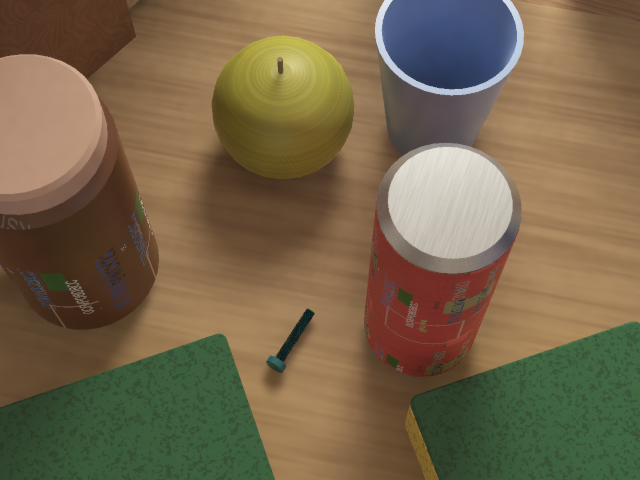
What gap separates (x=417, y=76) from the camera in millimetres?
543

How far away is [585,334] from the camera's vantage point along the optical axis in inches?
19.80

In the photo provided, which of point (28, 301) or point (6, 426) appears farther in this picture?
point (28, 301)

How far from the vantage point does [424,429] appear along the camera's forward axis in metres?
0.444

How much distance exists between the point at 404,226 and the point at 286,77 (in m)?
0.137

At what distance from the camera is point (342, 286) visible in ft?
1.684

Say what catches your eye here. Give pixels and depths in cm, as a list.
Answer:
- cup (444, 61): 53.5 cm

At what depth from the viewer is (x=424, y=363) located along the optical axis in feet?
1.546

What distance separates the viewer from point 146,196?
0.533 m

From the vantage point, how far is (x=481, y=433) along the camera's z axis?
44.3 centimetres

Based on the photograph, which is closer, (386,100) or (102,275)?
(102,275)

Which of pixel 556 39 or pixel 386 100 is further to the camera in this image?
pixel 556 39

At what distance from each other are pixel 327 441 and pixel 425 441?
5.7cm

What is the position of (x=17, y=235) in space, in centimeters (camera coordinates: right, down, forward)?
(-11.4, -0.2, 40.0)

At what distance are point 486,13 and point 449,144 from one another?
0.125 m

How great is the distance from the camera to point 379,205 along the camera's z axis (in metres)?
0.385

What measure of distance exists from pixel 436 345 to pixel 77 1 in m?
0.240

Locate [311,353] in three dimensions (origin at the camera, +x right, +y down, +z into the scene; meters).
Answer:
(-0.004, 0.053, 0.499)
